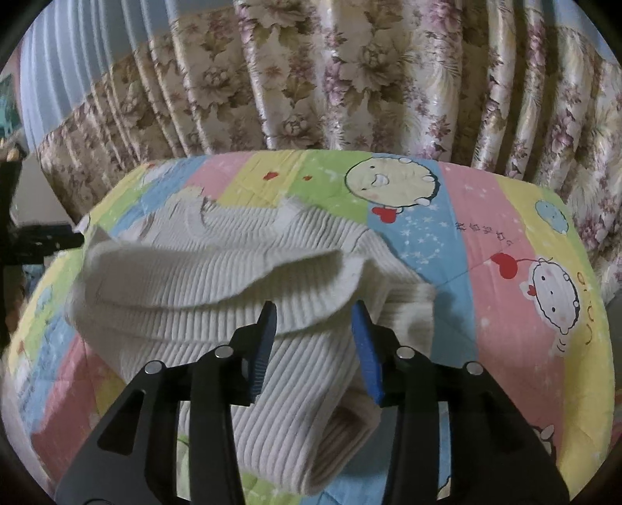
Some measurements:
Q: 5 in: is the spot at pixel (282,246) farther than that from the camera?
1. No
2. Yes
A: 2. Yes
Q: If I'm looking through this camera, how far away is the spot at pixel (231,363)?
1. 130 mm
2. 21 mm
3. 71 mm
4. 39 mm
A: 3. 71 mm
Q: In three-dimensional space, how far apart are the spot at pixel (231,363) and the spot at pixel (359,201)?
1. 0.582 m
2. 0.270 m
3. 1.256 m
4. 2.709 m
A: 2. 0.270 m
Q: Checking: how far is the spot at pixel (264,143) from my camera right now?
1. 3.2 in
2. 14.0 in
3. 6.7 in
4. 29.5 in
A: 4. 29.5 in
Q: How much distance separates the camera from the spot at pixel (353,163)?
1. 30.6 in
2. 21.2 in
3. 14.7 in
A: 3. 14.7 in
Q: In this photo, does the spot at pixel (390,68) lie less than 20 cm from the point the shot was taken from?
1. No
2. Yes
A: 1. No
